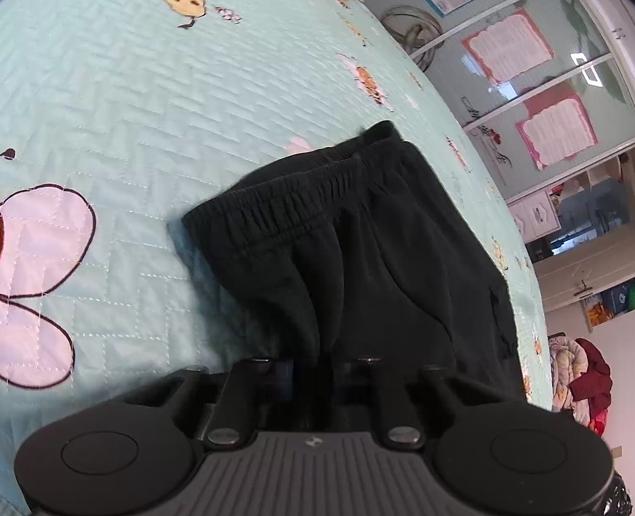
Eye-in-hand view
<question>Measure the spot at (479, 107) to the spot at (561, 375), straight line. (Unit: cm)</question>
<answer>189.5</answer>
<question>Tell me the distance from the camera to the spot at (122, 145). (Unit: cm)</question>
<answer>13.0</answer>
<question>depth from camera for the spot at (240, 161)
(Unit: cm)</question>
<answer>19.0</answer>
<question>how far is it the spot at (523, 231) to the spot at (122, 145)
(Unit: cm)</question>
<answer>271.5</answer>
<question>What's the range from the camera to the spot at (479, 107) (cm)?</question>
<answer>182.1</answer>
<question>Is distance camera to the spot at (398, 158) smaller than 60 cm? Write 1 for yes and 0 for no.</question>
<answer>1</answer>
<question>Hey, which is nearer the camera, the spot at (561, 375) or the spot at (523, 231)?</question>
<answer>spot at (561, 375)</answer>
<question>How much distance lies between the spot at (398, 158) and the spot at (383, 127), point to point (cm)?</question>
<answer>4.2</answer>
